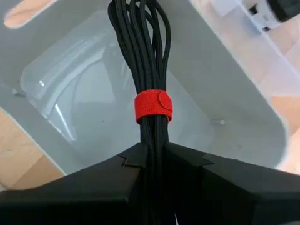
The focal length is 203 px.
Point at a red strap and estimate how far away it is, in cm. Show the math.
Position in the image: (154, 106)
Endpoints: (135, 106), (172, 105)
Apparent span = sqrt((172 - 135)^2 + (106 - 105)^2) = 37 px
True span: about 1.9 cm
Distance = focal length * true span / apparent span = 203 * 1.9 / 37 = 10.4 cm
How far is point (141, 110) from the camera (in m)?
0.105
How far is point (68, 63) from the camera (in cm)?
19.5
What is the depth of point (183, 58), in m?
0.183
